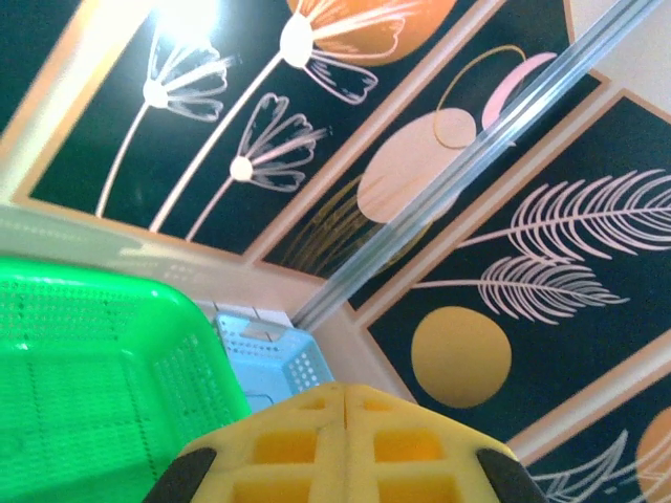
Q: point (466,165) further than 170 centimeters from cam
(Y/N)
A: N.
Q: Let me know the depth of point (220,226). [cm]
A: 60.0
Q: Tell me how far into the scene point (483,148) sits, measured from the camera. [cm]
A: 76.7
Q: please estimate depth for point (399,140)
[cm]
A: 66.3
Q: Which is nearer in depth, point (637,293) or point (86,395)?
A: point (86,395)
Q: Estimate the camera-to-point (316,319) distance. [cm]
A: 90.6
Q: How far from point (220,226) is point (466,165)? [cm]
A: 46.9
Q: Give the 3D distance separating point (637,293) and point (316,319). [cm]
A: 58.0
